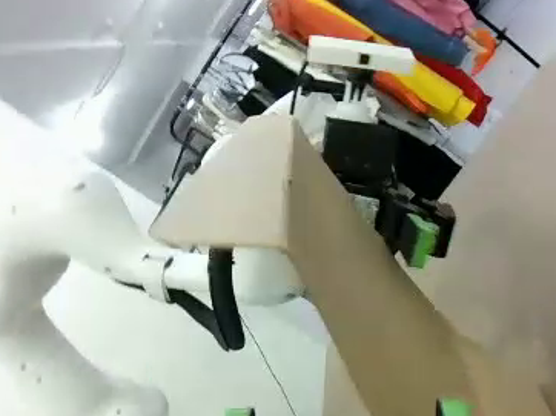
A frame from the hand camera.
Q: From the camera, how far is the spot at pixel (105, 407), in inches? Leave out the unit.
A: 32.4
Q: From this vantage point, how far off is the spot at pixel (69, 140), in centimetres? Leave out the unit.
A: 420.1
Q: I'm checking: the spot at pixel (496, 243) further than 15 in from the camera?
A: Yep
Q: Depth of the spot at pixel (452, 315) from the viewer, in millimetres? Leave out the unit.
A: 560
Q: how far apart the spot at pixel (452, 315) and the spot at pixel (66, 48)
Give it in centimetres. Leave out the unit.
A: 328.4
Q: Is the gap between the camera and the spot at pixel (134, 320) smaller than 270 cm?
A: Yep
